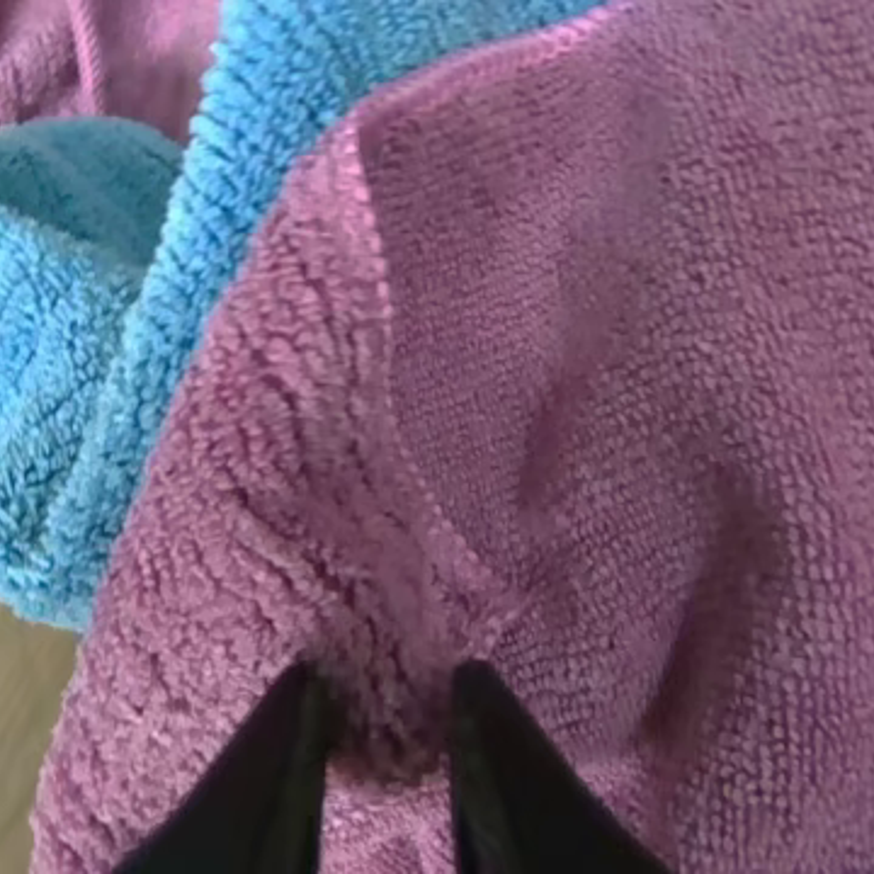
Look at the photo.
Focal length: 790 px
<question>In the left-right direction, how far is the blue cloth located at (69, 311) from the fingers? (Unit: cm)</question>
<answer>It comes to 4.9 centimetres to the left.</answer>
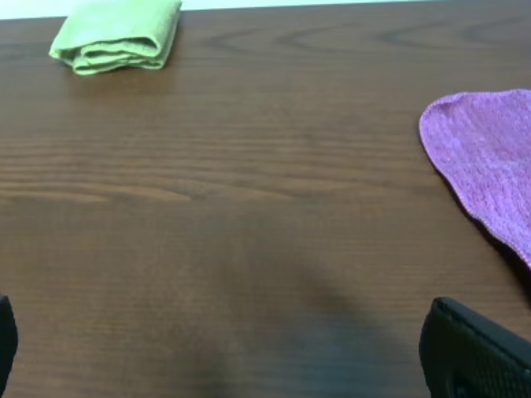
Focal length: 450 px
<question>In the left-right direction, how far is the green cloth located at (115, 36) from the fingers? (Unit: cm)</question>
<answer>It comes to 10.0 centimetres to the left.</answer>
